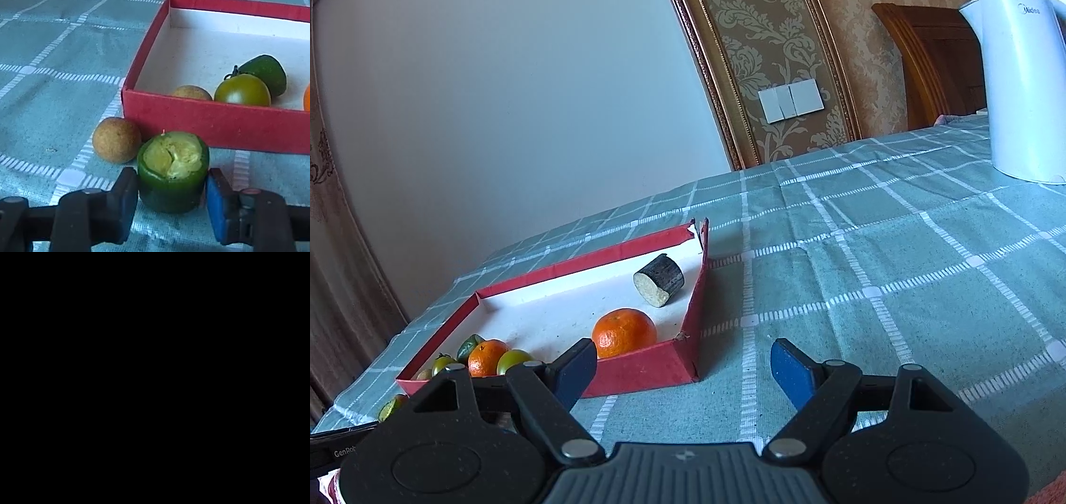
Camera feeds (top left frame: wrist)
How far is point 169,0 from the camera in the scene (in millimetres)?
343

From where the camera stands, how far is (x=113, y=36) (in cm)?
34.7

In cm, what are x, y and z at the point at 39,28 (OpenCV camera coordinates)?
(-12.5, -10.2, 36.2)

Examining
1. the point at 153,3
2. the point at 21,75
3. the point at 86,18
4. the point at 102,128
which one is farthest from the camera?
the point at 153,3

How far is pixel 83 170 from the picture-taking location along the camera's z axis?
197 mm

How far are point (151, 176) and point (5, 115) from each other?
140 millimetres

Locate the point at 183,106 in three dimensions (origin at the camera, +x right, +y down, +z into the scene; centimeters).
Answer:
(1.6, -1.0, 19.5)

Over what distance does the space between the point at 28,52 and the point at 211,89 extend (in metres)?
0.18

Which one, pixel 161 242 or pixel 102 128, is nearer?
pixel 161 242

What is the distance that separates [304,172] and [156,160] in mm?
98

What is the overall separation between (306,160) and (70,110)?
15.9 cm

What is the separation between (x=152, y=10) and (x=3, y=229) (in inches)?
14.57

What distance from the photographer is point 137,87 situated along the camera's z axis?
9.20 inches

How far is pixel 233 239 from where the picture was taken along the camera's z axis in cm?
10.5

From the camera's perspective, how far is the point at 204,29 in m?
0.35

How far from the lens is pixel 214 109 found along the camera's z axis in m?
0.19

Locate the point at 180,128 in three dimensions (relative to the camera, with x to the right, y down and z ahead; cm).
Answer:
(1.5, 0.2, 20.6)

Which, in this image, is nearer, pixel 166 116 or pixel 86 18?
pixel 166 116

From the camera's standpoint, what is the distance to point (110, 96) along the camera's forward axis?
0.854 feet

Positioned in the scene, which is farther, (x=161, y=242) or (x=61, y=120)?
(x=61, y=120)

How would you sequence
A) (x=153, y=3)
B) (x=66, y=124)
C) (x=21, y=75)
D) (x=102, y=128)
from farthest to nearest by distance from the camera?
(x=153, y=3) → (x=21, y=75) → (x=66, y=124) → (x=102, y=128)

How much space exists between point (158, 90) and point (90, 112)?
0.170 feet

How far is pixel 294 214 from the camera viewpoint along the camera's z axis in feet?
0.31
